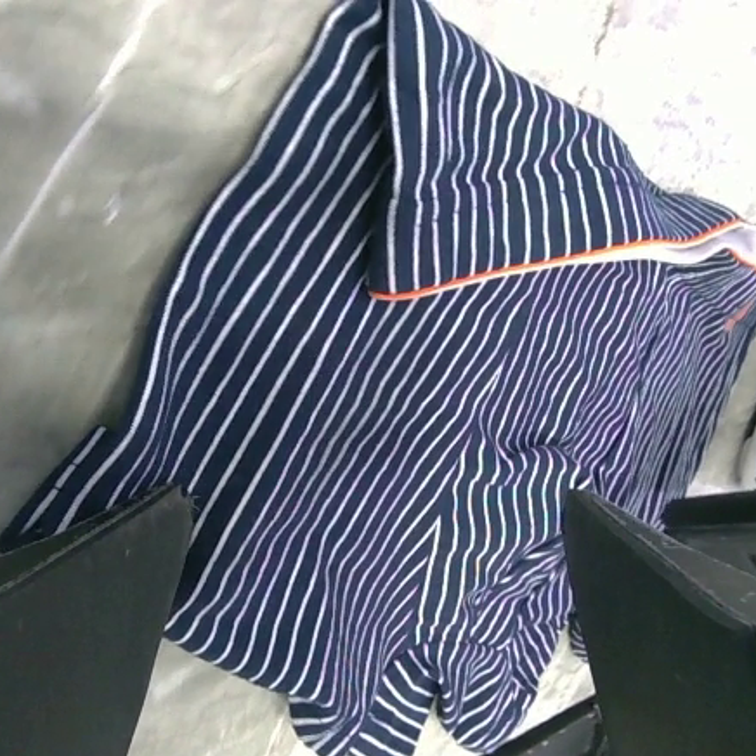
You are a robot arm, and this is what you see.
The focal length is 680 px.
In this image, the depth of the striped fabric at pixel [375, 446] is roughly 18.8 cm.
